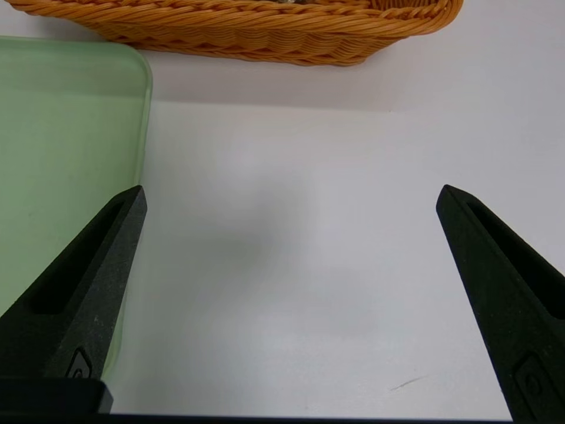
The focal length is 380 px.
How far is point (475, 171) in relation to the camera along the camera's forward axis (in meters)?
0.316

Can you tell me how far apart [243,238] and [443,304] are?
15.4 cm

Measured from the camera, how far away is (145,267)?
27.1 cm

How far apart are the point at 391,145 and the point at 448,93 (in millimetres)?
72

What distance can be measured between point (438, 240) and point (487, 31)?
20.3cm

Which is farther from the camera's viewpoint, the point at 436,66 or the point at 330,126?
the point at 436,66

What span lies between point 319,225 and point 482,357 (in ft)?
0.483

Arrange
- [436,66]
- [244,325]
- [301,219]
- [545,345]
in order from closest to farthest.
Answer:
[545,345] < [244,325] < [301,219] < [436,66]

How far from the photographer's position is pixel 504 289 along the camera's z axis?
0.284 feet

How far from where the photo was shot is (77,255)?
0.084m

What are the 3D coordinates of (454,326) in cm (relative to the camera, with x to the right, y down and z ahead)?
(12.3, 8.2, 28.1)

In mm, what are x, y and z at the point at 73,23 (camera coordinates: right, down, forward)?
(-181, -163, 317)

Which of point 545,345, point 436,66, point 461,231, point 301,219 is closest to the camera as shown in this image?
point 545,345

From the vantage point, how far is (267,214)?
290 millimetres

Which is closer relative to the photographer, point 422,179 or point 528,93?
point 422,179

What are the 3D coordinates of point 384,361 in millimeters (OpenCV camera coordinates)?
(71, 104, 271)

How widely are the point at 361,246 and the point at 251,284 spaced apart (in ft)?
0.284

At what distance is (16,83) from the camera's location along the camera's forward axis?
29.7 centimetres

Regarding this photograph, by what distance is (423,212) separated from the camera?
0.992 ft

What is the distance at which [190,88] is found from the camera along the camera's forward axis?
0.312m

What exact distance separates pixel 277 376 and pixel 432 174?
19.5 centimetres

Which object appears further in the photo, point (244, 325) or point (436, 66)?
point (436, 66)

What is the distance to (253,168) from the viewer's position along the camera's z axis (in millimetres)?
299
